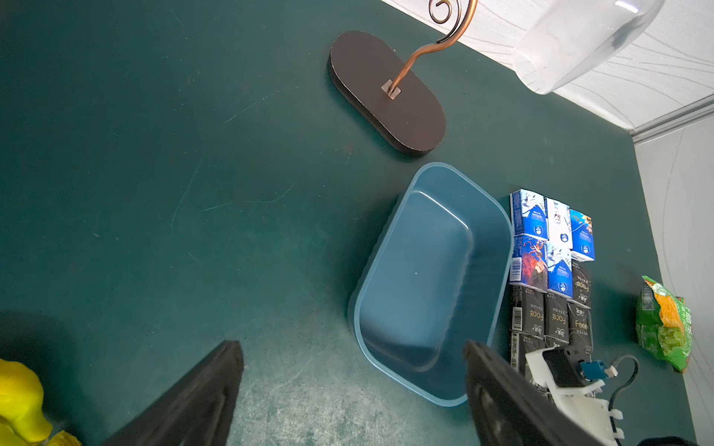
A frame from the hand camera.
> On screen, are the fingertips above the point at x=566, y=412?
yes
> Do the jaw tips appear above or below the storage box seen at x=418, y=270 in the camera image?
below
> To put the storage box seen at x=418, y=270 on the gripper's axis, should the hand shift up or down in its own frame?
down
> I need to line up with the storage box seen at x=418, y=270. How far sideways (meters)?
right 0.088
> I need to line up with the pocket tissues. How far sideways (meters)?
right 0.315
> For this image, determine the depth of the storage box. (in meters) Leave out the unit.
0.345
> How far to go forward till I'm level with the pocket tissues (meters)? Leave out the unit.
0.254
